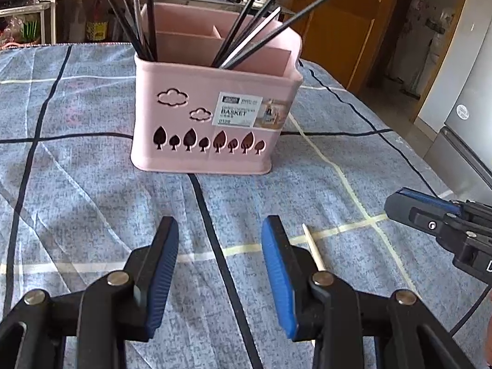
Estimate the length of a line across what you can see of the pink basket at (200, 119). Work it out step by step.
Actual span ~ 13.7 cm
Edge pixels: (135, 86), (296, 93)
Apparent span = sqrt((296 - 135)**2 + (93 - 86)**2) = 161 px
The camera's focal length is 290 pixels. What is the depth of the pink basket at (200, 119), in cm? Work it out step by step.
Depth = focal length * actual span / apparent span = 290 * 13.7 / 161 = 24.7 cm
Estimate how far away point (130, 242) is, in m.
0.201
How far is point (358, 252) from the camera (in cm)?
22.9
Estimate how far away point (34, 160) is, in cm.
23.9
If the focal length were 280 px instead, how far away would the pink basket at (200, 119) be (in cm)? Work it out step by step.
Depth = focal length * actual span / apparent span = 280 * 13.7 / 161 = 23.8 cm
